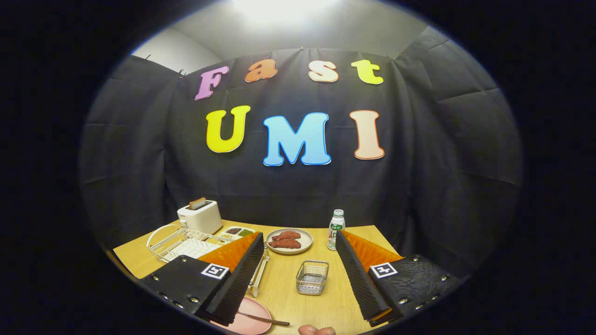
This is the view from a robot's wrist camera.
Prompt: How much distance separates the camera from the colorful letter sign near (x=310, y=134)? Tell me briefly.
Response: Somewhere near 74.5 cm.

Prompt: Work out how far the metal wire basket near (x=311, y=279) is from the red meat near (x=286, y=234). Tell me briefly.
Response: About 30.7 cm apart.

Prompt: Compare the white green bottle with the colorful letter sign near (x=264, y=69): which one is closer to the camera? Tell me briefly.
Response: Closer: the white green bottle

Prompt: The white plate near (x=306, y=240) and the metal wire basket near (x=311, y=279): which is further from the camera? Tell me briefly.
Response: That would be the white plate.

